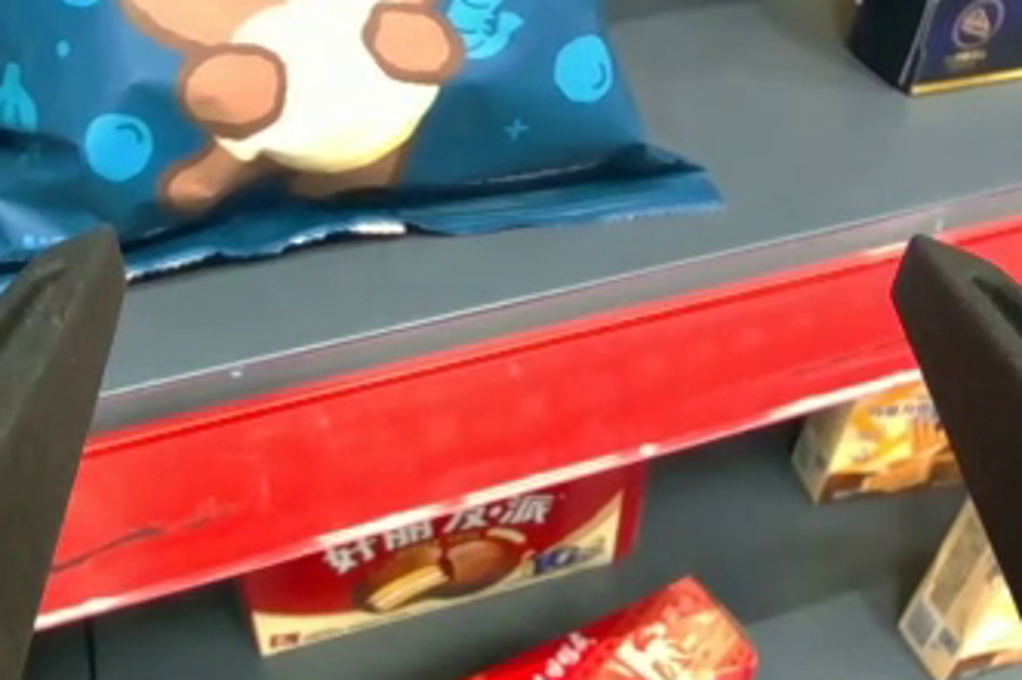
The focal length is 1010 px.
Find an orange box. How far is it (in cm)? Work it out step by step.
Position in the image: (432, 561)
Endpoints: (251, 610), (638, 507)
Span in pixels = sqrt((638 - 251)^2 + (610 - 507)^2) = 400 px
Actual span: about 25.6 cm
Depth = focal length * actual span / span in pixels = 1010 * 25.6 / 400 = 64.6 cm
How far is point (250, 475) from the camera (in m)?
0.232
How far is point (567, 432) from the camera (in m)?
0.256
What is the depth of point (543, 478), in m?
0.257
